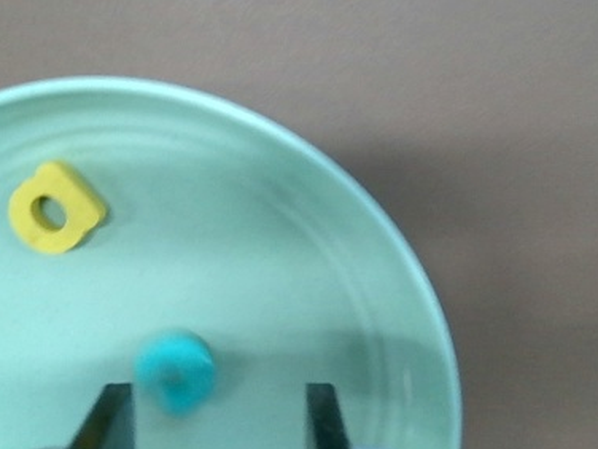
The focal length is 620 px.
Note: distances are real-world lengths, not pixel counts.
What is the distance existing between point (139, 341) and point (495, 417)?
11.5 cm

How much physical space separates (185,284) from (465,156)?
0.092 meters

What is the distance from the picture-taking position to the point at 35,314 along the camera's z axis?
191 millimetres

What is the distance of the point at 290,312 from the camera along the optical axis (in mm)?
188

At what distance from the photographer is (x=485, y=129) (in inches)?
7.21

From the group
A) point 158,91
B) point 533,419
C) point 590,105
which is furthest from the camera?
point 533,419

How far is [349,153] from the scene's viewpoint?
18.5 cm

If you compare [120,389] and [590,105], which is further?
[590,105]

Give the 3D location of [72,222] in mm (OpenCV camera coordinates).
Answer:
(-67, -1, 179)

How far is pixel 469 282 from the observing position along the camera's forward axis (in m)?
0.194

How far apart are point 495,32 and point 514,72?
0.50 inches

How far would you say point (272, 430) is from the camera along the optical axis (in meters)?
0.198

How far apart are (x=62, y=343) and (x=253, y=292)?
64 mm

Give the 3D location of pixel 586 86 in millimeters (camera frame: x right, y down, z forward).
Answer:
(82, -40, 181)

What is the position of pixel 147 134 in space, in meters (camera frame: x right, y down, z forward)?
(-0.043, -0.025, 0.171)

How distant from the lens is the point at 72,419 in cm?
19.9

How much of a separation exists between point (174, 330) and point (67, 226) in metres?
0.046

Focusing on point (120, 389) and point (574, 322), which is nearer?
point (120, 389)

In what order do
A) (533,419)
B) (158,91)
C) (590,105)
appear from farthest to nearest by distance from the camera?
(533,419)
(590,105)
(158,91)

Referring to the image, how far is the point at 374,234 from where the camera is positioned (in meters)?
0.165

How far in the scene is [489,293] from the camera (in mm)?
195

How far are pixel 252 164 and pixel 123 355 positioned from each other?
0.076m
